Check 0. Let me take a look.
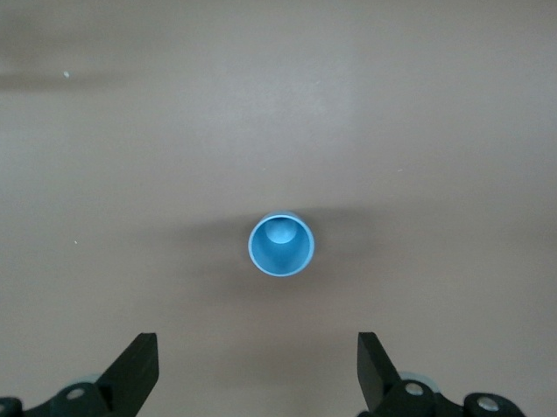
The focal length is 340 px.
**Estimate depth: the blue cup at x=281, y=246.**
511 millimetres

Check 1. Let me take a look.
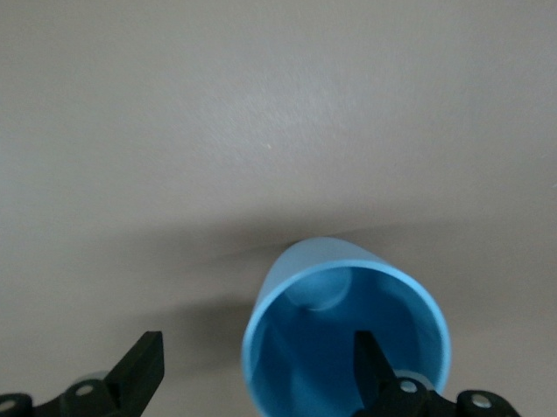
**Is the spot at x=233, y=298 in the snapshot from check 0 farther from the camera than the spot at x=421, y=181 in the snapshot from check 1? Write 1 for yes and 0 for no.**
1

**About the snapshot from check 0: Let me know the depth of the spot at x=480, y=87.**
487 millimetres

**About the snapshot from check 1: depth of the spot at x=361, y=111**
223 millimetres

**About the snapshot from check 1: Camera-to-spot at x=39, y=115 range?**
222 millimetres

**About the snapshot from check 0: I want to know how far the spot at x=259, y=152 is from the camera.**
504 millimetres

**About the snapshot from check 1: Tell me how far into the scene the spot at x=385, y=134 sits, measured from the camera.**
226 millimetres

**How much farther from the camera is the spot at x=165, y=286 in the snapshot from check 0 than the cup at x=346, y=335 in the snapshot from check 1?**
331 millimetres

